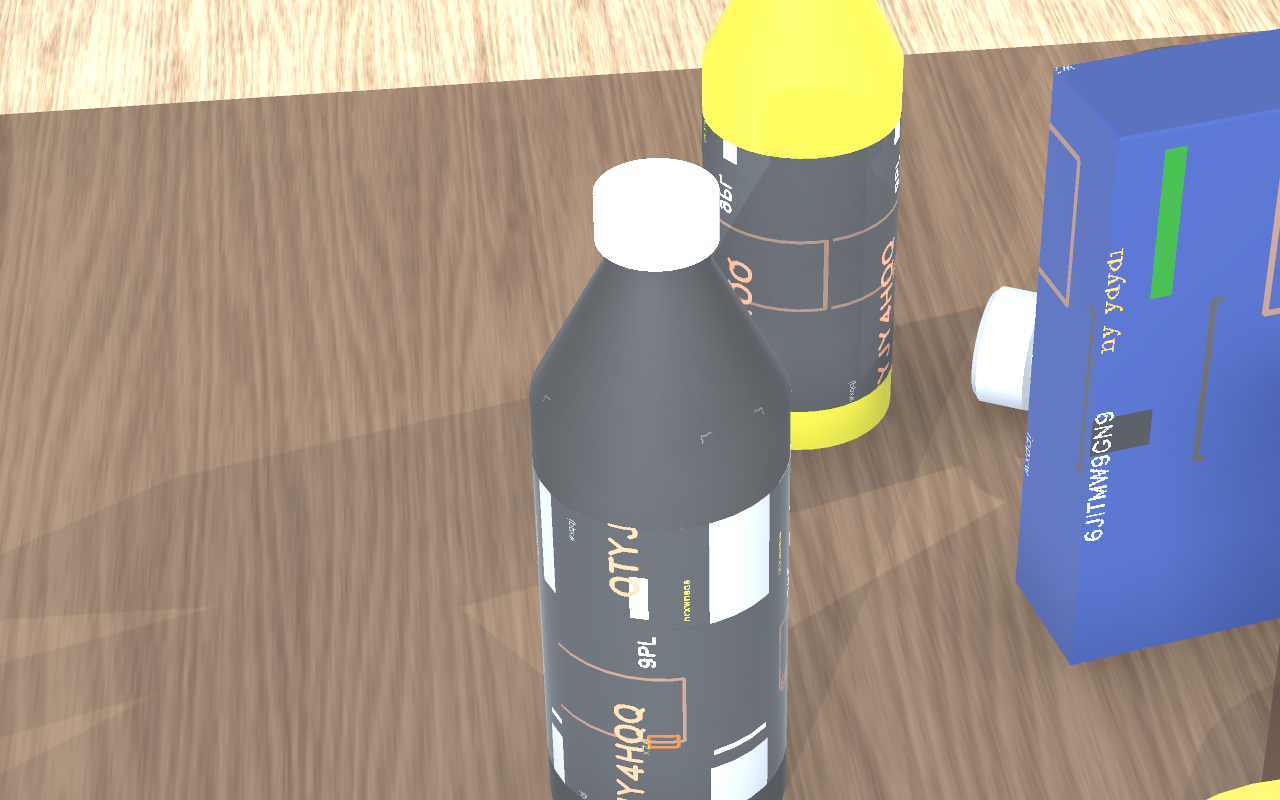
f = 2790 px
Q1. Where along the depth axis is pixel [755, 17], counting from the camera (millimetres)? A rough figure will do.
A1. 819 mm

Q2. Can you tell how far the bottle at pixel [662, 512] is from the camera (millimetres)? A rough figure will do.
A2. 675 mm

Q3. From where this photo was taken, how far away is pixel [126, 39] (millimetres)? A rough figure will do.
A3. 2740 mm

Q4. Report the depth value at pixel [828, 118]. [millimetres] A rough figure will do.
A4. 821 mm

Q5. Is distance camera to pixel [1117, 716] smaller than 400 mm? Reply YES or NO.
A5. NO

